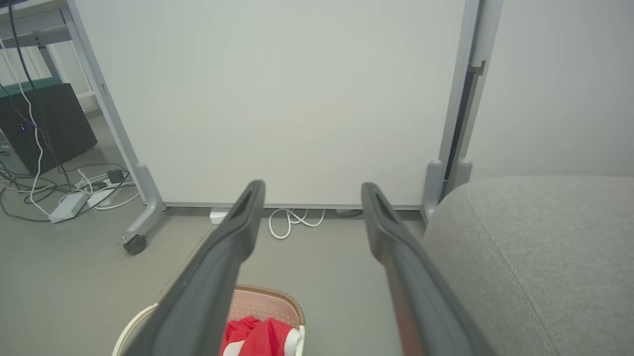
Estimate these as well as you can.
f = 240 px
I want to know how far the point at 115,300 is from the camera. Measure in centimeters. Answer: 64.5 cm
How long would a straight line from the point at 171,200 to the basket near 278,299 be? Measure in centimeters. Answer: 66.3 cm
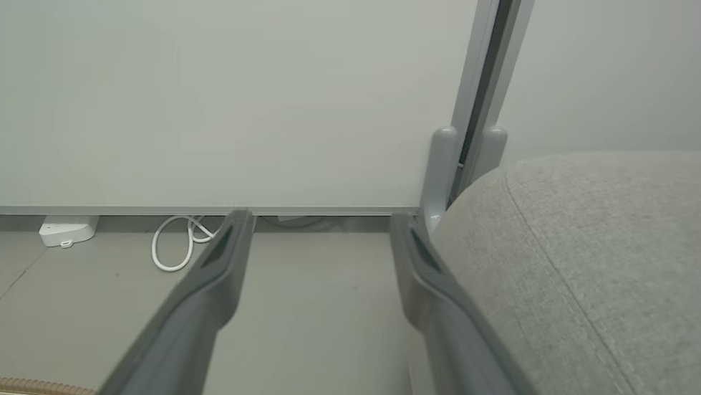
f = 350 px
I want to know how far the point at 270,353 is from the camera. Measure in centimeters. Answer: 50.1 cm
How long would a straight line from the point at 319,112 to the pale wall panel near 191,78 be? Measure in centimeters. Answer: 19.8 cm
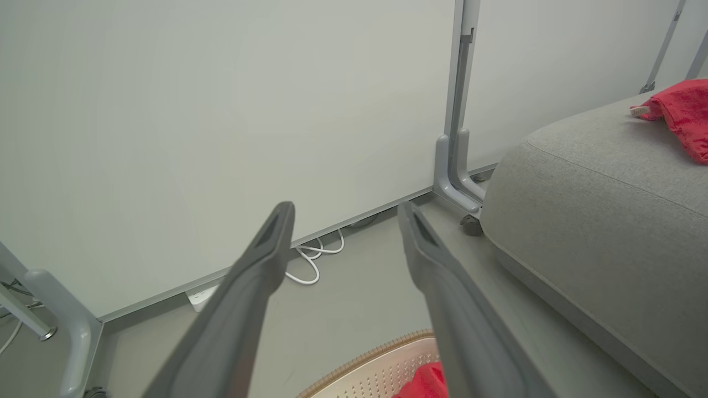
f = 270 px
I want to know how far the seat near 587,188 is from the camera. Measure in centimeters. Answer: 39.6 cm
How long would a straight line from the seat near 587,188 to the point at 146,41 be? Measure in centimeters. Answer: 70.9 cm
